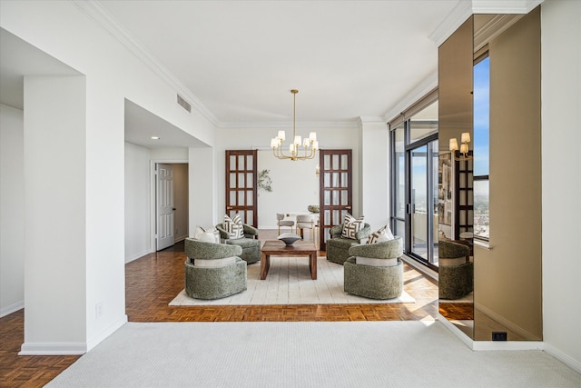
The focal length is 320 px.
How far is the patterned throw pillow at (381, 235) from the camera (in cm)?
428.1
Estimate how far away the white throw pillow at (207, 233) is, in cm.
424.2
